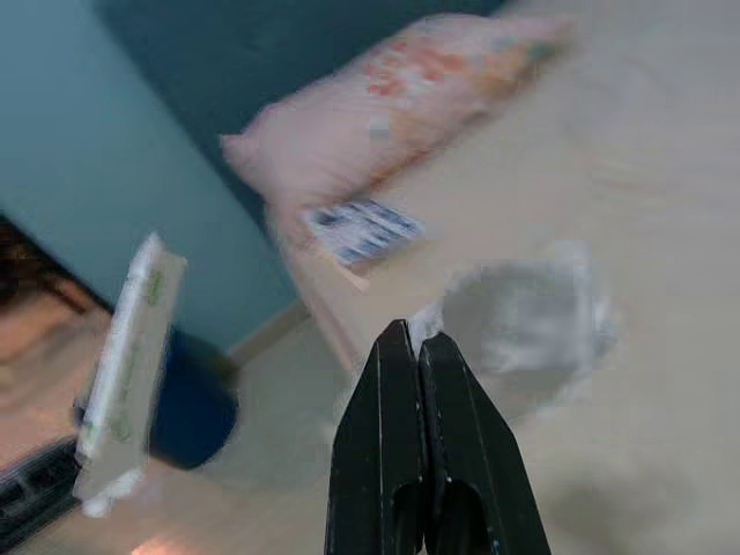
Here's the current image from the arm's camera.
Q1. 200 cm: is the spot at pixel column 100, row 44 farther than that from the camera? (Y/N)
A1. N.

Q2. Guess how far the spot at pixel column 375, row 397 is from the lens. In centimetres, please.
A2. 7.8

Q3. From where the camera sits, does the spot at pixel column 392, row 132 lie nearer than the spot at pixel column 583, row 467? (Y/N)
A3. N.

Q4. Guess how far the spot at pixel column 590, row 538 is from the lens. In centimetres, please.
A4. 33.9

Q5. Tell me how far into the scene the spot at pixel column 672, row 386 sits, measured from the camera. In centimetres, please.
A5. 38.2

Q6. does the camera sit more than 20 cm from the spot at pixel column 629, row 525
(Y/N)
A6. Y.

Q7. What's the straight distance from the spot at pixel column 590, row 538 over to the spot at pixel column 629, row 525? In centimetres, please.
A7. 2.9

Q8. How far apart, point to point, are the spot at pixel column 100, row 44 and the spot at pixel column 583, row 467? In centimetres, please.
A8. 111.1

